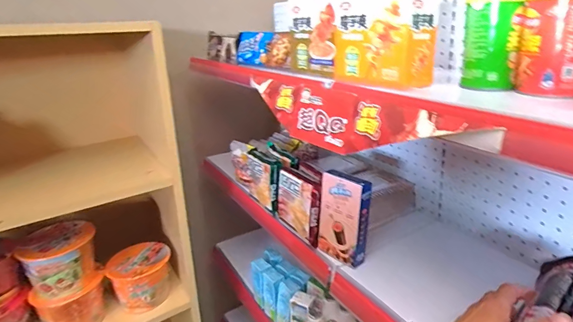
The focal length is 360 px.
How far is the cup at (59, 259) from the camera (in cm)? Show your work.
Edges: (13, 255), (94, 255)
Physical size ≈ 16.9 cm
Size in pixels = 94 − 13 = 81 px
Distance from the camera = focal length × physical size ÷ size in pixels = 360 × 16.9 ÷ 81 = 75.1 cm
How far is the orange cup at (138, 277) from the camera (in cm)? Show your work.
Edges: (138, 243), (138, 313)
Physical size ≈ 16.3 cm
Size in pixels = 313 − 243 = 70 px
Distance from the camera = focal length × physical size ÷ size in pixels = 360 × 16.3 ÷ 70 = 83.8 cm
